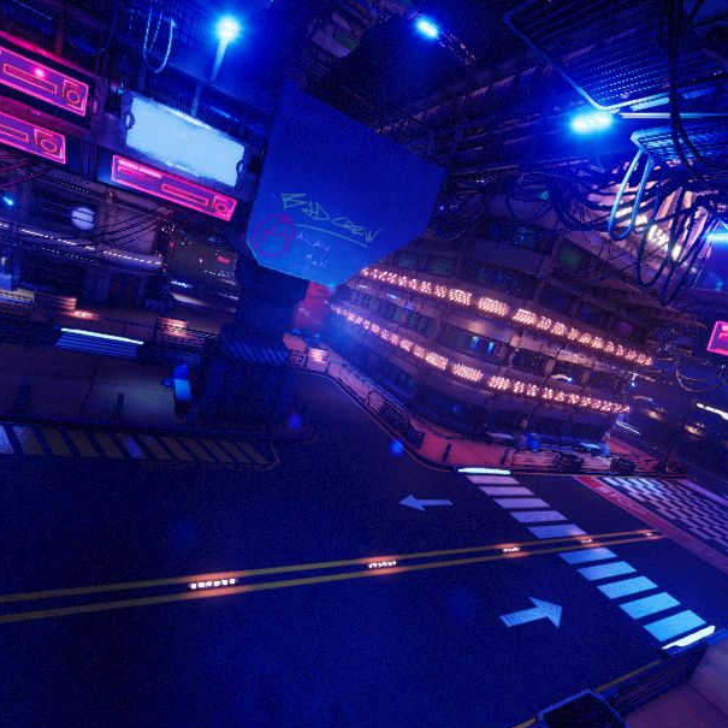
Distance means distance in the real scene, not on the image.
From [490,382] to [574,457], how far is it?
8718mm

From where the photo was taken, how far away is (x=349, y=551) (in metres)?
12.4

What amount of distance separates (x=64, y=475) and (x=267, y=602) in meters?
7.30

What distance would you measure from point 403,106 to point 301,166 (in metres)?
13.2

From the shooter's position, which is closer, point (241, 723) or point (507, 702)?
point (241, 723)

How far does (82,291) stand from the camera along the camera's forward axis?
2931 cm

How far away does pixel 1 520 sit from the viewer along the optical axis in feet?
30.9

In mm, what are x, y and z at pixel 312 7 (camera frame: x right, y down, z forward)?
(-2896, -19904, 21049)

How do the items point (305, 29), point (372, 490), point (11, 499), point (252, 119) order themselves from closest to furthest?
point (11, 499) < point (252, 119) < point (372, 490) < point (305, 29)

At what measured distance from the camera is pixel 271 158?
13244mm

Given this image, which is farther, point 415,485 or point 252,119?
point 415,485

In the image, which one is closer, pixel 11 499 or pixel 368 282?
pixel 11 499

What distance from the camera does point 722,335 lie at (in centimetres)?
3337

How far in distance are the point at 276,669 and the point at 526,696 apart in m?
6.11

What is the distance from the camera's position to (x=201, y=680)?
7.53 meters

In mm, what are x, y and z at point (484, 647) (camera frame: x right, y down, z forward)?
(3200, 7553, 10458)

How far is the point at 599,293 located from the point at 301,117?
2508 centimetres

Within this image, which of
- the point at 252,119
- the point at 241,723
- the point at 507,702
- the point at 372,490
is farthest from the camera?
the point at 372,490

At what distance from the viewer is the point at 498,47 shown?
16.0m

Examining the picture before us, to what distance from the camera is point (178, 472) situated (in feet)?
44.0

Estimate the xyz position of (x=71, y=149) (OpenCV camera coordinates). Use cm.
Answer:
(-886, -650, 1143)

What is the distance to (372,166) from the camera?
1493 centimetres

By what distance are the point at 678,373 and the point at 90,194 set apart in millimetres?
51902
